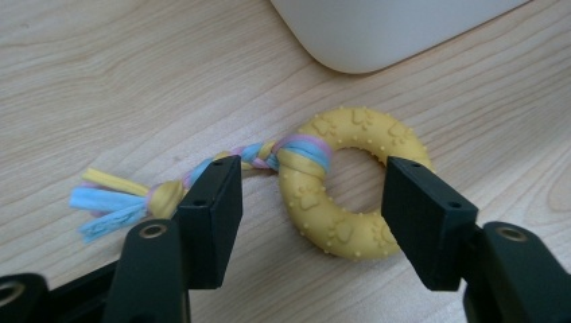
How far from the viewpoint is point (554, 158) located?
0.507ft

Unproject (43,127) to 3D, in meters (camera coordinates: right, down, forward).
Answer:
(-0.130, -0.019, 0.156)

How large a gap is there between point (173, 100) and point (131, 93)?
0.02m

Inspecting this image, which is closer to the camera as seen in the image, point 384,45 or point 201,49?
point 384,45

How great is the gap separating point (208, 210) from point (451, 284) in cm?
6.4

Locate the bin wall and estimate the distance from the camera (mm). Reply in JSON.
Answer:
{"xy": [377, 27], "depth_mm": 131}

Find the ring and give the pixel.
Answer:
[346,182]

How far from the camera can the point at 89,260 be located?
5.32 inches

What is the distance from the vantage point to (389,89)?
0.17 metres

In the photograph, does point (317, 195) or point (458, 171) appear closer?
point (317, 195)

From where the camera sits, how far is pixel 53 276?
13.3 cm

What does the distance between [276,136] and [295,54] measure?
54mm

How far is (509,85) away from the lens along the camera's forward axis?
0.553 ft

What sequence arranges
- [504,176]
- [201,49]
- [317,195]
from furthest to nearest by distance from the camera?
1. [201,49]
2. [504,176]
3. [317,195]

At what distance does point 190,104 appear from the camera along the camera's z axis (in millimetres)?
161

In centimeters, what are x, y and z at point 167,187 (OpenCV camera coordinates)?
(-5.1, 1.1, 12.5)

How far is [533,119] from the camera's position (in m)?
0.16

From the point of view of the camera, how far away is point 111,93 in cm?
16.3

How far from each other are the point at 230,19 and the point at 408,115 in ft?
0.40
